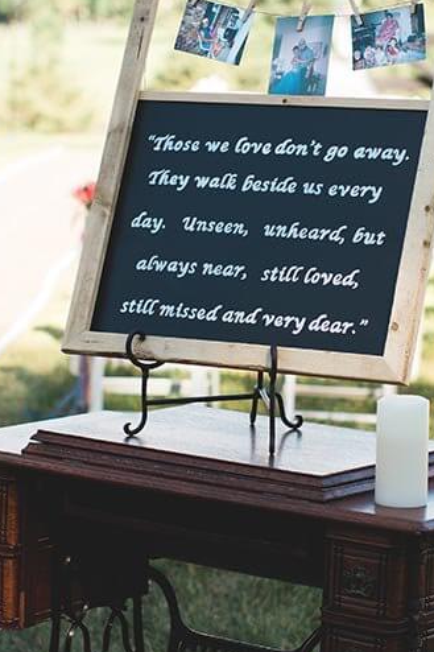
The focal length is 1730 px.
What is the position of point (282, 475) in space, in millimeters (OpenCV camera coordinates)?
(102, 233, 2686)

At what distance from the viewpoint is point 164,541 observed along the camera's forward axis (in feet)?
10.4

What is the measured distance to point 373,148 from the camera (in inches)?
112

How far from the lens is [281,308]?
2.85m

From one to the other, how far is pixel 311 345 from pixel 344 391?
5270 millimetres

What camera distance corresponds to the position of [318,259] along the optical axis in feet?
9.35

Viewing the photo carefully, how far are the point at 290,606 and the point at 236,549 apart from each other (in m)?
2.04

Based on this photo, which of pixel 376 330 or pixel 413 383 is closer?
pixel 376 330

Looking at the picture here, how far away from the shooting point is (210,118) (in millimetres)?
3008

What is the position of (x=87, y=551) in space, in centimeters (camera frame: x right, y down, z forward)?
(-24, 41, 317)

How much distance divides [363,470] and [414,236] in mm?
379

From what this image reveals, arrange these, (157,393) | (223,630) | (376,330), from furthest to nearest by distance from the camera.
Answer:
1. (157,393)
2. (223,630)
3. (376,330)

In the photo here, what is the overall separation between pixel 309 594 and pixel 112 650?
707mm

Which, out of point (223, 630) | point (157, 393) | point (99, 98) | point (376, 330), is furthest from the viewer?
point (99, 98)

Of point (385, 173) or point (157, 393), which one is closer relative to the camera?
point (385, 173)

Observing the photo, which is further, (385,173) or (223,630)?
(223,630)

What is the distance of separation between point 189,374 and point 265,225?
16.1 ft

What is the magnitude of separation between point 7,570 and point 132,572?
0.40 m

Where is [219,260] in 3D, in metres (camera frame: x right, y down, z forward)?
(0.00, -0.11, 2.92)

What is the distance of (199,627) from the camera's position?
4649 mm

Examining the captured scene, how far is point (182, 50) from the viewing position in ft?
9.78

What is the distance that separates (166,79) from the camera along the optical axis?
20.8 meters

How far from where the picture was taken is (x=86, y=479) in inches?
111
